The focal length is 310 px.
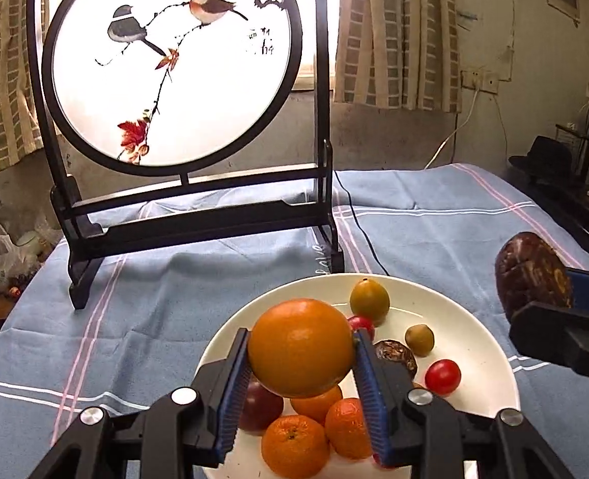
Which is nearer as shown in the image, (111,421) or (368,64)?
(111,421)

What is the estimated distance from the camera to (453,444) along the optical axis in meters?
0.053

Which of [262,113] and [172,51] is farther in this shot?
[262,113]

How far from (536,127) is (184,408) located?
1566 millimetres

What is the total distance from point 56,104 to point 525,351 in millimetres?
433

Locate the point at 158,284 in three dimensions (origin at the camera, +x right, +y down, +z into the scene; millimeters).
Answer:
(-165, 52, 352)

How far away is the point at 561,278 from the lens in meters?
0.080

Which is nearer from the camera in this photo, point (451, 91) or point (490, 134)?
point (451, 91)

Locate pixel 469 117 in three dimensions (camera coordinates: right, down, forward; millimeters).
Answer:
(672, -485, 1013)

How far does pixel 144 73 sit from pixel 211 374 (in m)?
0.327

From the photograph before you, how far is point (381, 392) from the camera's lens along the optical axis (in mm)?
78

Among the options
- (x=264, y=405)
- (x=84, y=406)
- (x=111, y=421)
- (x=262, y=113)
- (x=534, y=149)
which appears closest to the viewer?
(x=111, y=421)

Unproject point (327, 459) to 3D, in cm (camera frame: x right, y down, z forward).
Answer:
(2.1, 14.2, 16.5)

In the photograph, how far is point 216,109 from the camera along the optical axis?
0.327m

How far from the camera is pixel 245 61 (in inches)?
12.11

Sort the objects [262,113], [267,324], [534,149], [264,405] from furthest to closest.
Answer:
1. [534,149]
2. [262,113]
3. [264,405]
4. [267,324]

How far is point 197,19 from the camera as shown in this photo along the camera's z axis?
0.267m

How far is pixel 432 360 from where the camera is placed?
9.76 inches

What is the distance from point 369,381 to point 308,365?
0.020 meters

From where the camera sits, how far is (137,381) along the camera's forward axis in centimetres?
24.0

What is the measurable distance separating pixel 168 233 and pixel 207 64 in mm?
215

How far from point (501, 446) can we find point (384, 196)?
0.518 meters

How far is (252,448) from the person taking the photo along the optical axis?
188 millimetres
